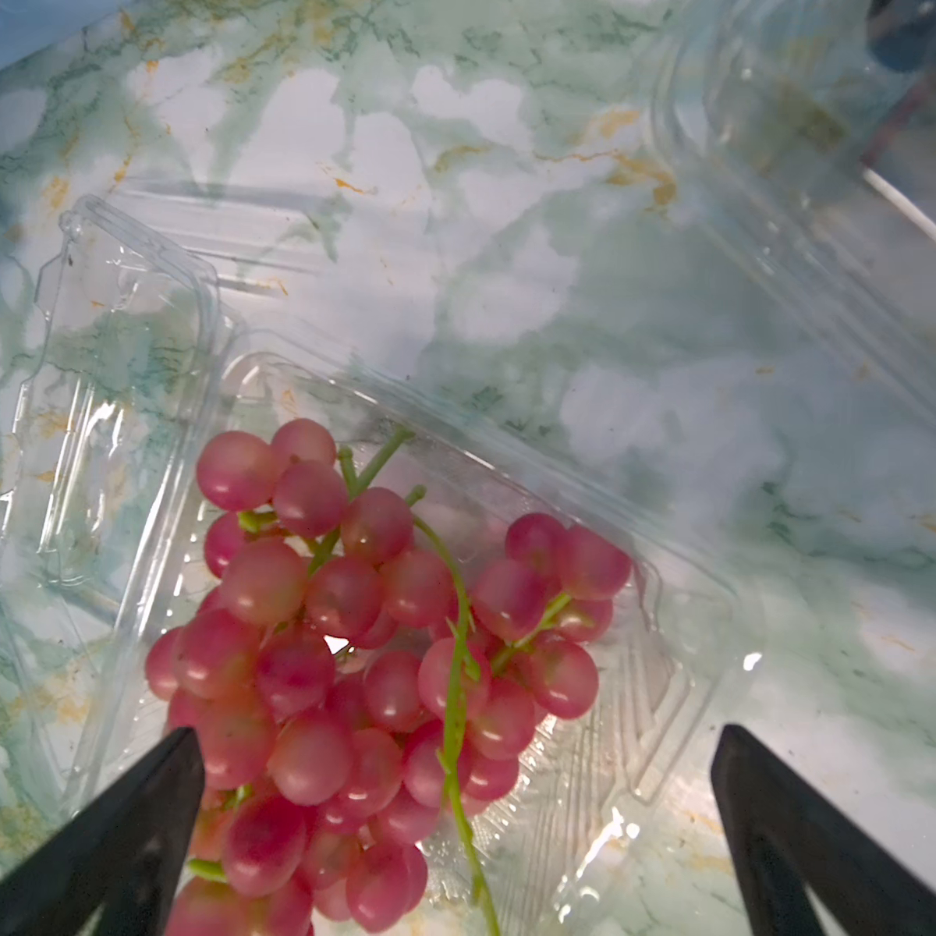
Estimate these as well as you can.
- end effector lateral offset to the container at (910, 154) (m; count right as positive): +0.110
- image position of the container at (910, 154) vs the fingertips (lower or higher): higher
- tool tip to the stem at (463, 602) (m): 0.039
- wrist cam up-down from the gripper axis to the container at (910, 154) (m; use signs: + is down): -0.093
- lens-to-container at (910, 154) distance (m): 0.124
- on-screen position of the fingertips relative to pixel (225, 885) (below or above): above
